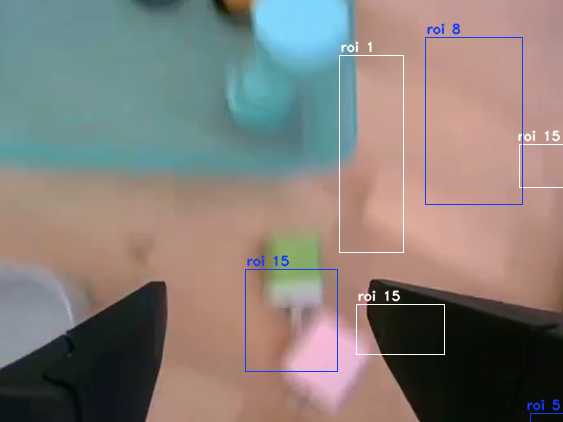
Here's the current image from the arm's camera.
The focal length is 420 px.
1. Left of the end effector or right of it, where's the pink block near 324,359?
right
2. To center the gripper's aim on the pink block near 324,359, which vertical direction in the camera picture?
down
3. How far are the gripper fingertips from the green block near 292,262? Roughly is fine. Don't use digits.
fourteen centimetres
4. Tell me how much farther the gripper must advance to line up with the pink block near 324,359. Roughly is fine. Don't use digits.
eleven centimetres
